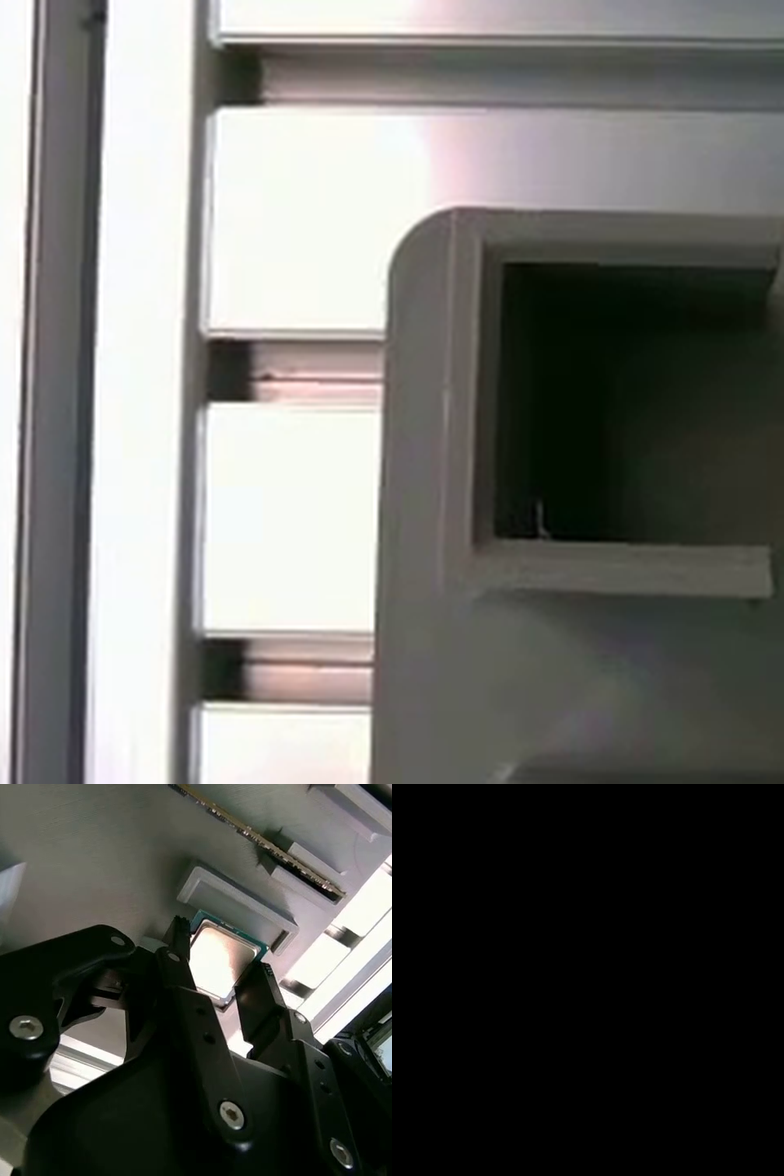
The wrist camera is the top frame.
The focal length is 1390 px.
- Looking at this photo, what's the depth of the point at column 506, row 285, in mm?
- The point at column 506, row 285 sits about 143 millimeters away.
- If I'm looking through this camera, how far away is the point at column 190, row 222, in mm?
- Looks like 195 millimeters.
- For this image, determine the depth of the point at column 613, row 688. Measure in mm.
- Estimated at 170 millimeters.
- Work out how far the point at column 593, row 338 is from the camera's viewpoint. Measure in mm.
- Roughly 174 millimeters.
- Which of the point at column 666, row 236 and the point at column 36, row 436 is at the greater distance from the camera?
- That would be the point at column 36, row 436.
- Depth to the point at column 323, row 267, please. Measure in mm.
- It's about 191 millimeters away.
